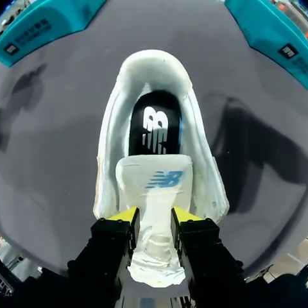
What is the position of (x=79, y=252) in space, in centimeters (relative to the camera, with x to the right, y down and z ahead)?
(-14.9, 19.2, 18.2)

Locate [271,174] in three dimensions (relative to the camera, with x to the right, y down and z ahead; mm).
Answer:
(236, 39, 194)

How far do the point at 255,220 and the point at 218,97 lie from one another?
9.79 inches

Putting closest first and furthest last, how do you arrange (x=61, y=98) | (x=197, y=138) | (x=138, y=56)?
(x=138, y=56) → (x=197, y=138) → (x=61, y=98)

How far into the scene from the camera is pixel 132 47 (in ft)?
0.61

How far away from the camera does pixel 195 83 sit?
0.19 meters

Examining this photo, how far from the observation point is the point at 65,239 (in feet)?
0.60

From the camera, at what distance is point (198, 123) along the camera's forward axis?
0.333 ft

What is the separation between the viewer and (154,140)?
0.15 meters

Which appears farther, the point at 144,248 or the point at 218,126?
the point at 218,126

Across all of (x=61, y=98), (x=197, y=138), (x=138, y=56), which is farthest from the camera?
(x=61, y=98)

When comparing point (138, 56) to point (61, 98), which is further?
point (61, 98)

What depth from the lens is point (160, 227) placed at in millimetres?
104

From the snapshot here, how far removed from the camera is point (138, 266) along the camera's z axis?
0.375 ft

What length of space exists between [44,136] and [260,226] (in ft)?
1.53

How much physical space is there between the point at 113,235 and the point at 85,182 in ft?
0.46

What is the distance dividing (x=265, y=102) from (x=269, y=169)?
0.459 feet

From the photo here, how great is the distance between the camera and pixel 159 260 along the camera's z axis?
0.351 feet

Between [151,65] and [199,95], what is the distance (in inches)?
5.48

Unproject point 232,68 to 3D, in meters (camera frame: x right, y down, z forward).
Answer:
(0.152, -0.168, 0.192)

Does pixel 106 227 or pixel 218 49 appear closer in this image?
pixel 106 227

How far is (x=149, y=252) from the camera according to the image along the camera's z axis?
0.11 meters

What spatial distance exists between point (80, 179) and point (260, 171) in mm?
311
